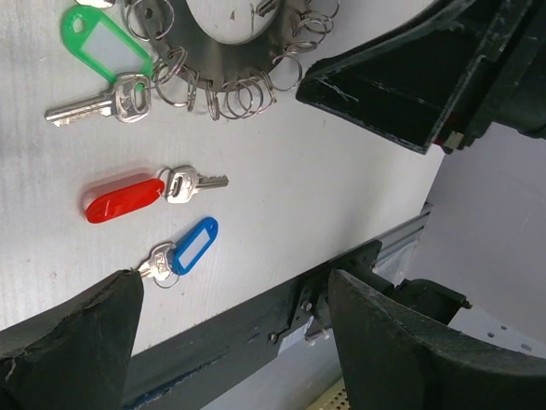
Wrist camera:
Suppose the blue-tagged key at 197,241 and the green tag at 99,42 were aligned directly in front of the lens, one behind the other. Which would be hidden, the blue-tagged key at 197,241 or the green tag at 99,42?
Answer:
The blue-tagged key
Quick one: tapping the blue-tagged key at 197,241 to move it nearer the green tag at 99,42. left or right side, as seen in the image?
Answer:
Right
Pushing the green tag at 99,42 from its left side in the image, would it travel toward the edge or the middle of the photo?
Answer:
The middle
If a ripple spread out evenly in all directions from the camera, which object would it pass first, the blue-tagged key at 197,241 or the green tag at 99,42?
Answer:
The green tag
